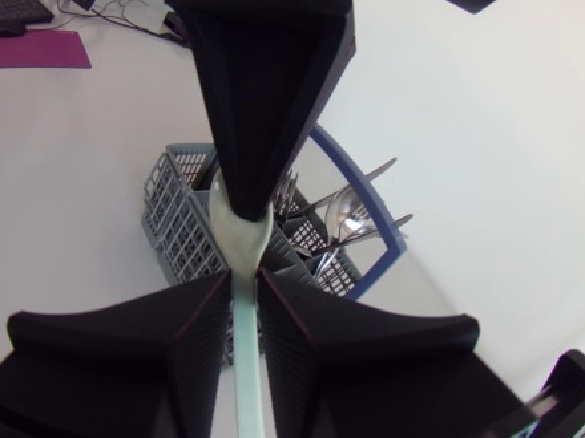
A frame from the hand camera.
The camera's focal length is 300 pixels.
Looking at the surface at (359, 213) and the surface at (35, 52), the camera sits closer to the surface at (359, 213).
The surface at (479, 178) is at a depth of 627 mm.
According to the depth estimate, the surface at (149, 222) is 319 mm from the camera.
